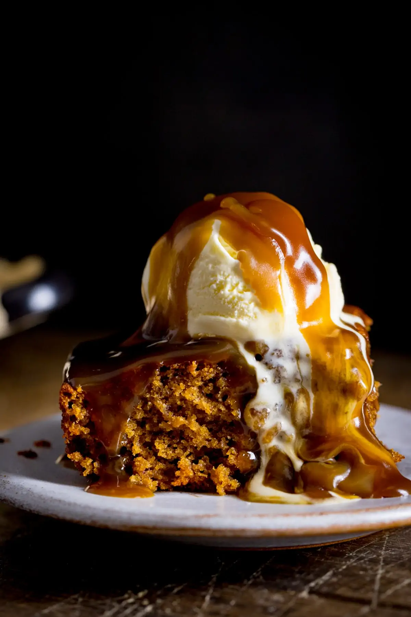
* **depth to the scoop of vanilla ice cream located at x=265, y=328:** 0.293 meters
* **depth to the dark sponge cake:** 0.296 meters
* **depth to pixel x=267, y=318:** 0.293 meters
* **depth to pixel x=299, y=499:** 0.276 meters
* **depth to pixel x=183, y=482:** 0.294 meters
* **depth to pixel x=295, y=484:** 0.284 meters
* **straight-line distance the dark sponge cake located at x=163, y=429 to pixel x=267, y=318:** 0.043 meters
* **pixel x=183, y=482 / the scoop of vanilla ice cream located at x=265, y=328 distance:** 0.049 meters
